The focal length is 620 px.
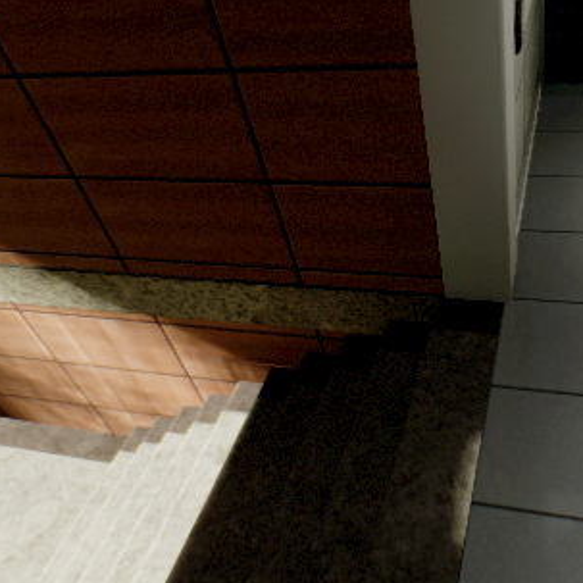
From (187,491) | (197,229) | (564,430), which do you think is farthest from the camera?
(187,491)

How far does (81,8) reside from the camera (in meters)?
2.46

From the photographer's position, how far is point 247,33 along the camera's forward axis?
226 centimetres

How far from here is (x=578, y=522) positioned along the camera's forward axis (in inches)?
73.9

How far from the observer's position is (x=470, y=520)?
2.00 m

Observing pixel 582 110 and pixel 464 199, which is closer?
pixel 464 199

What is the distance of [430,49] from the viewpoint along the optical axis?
1991 mm

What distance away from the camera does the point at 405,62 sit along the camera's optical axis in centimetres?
209

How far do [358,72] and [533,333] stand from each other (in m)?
1.28

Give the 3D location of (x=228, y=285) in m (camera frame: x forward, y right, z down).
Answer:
(3.27, -0.29, -0.03)

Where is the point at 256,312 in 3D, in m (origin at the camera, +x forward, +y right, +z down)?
(3.35, -0.15, 0.11)

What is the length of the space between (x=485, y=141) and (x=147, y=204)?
1.68 m

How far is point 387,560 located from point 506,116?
1565 millimetres

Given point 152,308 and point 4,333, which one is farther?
point 4,333

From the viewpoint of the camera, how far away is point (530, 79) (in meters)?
3.30

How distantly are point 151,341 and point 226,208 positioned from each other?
4.44ft

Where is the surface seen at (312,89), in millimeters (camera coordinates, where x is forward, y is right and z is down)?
(2311, 97, -758)

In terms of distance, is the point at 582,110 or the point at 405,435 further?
the point at 582,110

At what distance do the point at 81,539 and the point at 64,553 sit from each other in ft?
0.37

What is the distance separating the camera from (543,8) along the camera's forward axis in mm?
3513

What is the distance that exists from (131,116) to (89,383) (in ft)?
7.99

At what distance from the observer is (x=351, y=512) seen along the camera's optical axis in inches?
91.9

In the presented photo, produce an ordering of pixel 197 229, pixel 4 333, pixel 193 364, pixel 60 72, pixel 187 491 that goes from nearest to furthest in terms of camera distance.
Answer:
1. pixel 60 72
2. pixel 197 229
3. pixel 187 491
4. pixel 193 364
5. pixel 4 333
